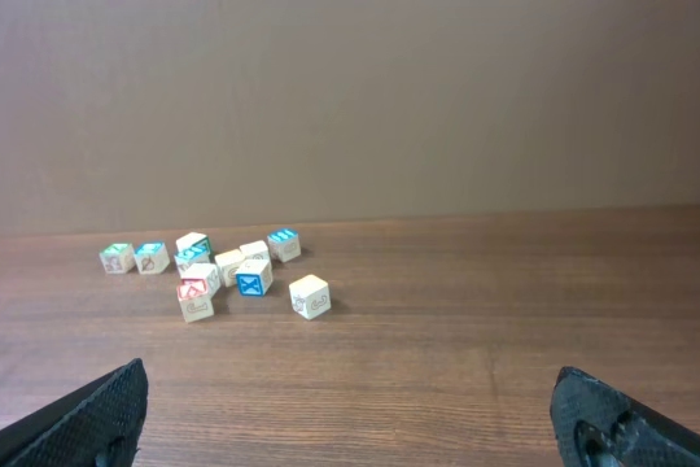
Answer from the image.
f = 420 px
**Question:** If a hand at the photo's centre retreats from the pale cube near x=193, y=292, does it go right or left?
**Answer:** Right

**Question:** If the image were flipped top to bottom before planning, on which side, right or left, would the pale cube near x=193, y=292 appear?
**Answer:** Left

